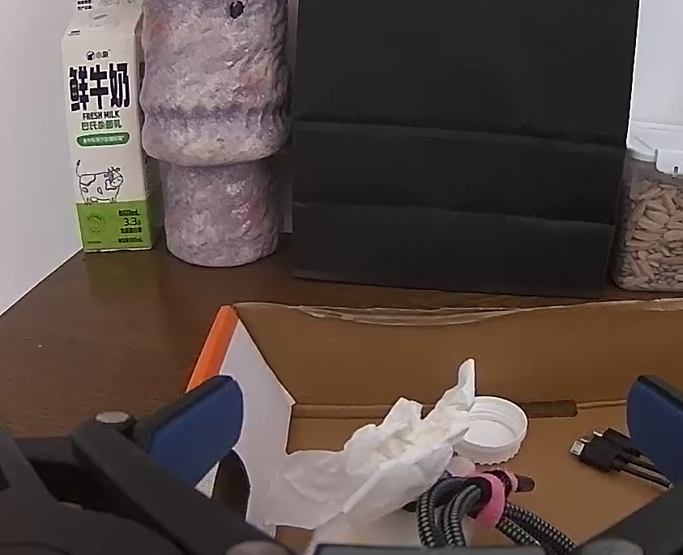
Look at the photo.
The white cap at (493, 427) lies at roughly 29.8 centimetres from the camera.
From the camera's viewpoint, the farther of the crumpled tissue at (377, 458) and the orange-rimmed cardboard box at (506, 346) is the orange-rimmed cardboard box.
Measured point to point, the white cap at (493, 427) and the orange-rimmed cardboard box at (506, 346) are 4.5 centimetres apart.
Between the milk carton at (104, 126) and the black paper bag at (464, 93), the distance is 31.2 centimetres.
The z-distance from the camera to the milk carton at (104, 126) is 49.9 centimetres.
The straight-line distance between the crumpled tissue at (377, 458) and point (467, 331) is 14.4 centimetres.
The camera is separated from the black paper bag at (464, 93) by 42.0 centimetres.
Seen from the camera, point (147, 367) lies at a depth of 38.2 centimetres.
